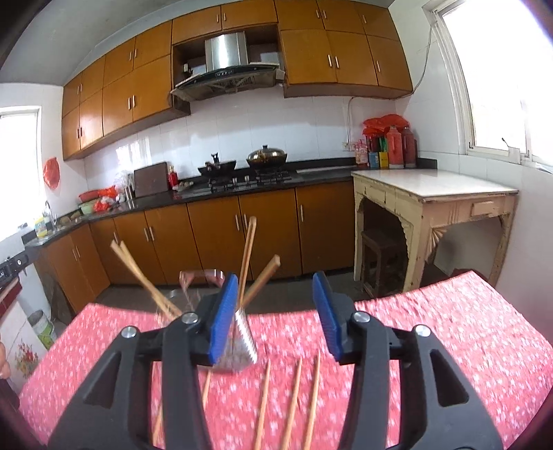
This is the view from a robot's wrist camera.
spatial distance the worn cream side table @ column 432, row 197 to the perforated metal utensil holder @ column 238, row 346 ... 0.7 metres
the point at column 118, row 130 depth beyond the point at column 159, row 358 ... 1.3 metres
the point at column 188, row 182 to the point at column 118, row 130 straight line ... 0.9 metres
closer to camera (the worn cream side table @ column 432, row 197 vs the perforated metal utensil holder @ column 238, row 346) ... the perforated metal utensil holder
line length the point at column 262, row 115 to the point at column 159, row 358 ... 1.9 metres
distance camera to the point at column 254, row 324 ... 0.4 metres
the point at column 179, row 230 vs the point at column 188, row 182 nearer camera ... the point at column 179, row 230
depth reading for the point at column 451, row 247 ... 1.2 metres
